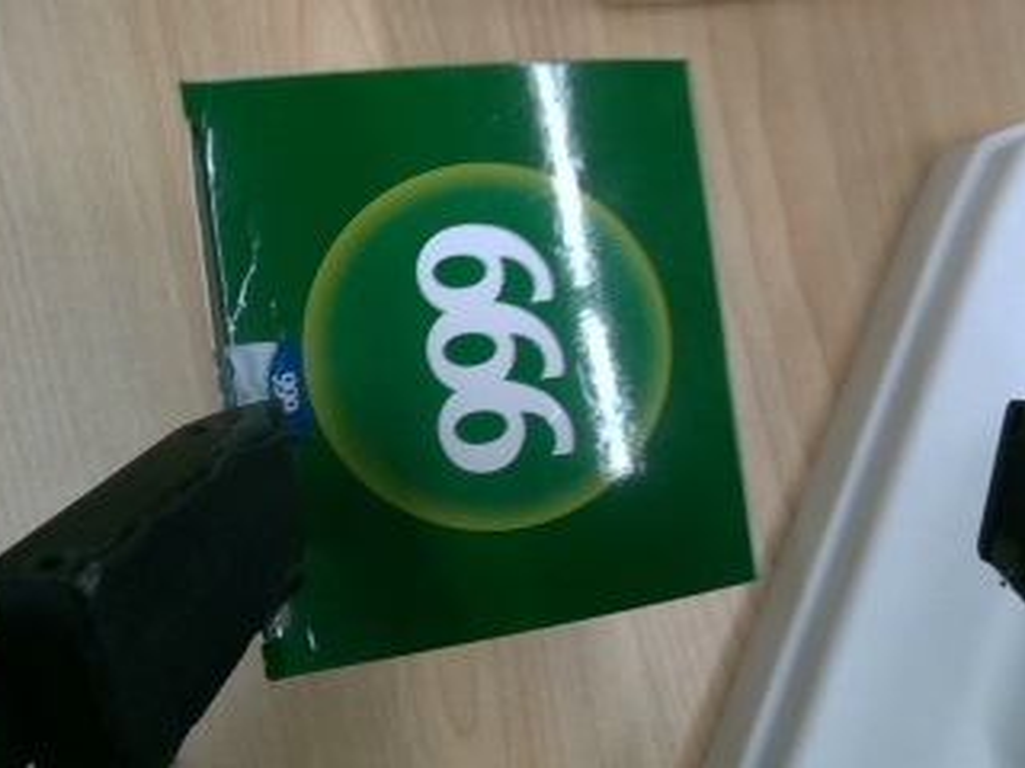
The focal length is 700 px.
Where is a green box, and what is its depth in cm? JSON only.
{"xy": [466, 308], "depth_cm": 10.2}
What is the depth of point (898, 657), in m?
0.170
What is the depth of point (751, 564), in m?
0.111
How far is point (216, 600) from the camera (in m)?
0.070
